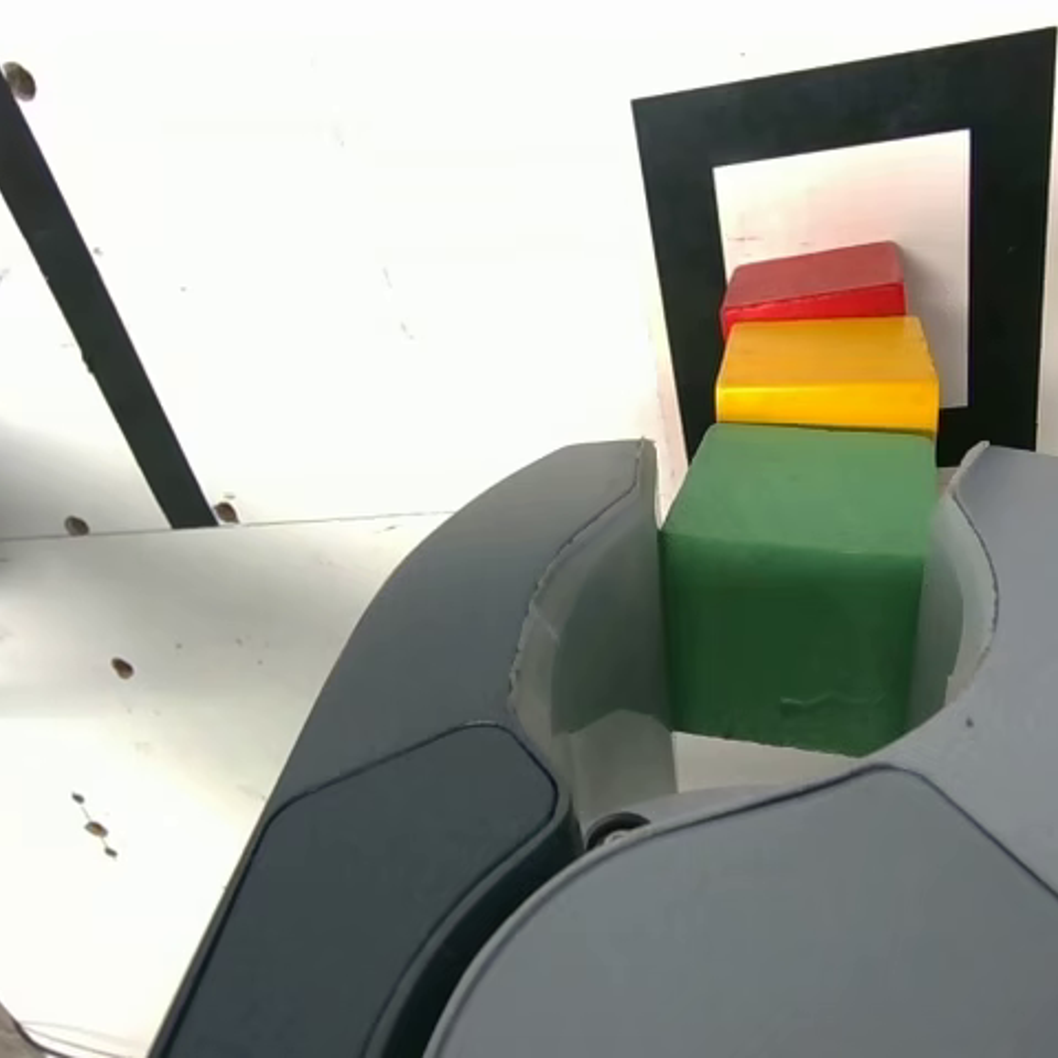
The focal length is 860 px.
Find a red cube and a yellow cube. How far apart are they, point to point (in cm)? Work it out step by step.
Red cube: at (856, 281), depth ≈ 19.2 cm
Yellow cube: at (812, 373), depth ≈ 16.2 cm
Gap across the image ≈ 3.1 cm
Depth gap = 19.2 - 16.2 = 3.0 cm
Total distance = √(gap across the image² + depth gap²) = √(3.1² + 3.0²) = 4.3 cm
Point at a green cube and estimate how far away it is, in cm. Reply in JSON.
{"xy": [796, 534], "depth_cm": 12.4}
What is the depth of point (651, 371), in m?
0.244
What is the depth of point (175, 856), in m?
0.407
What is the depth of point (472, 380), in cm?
25.5
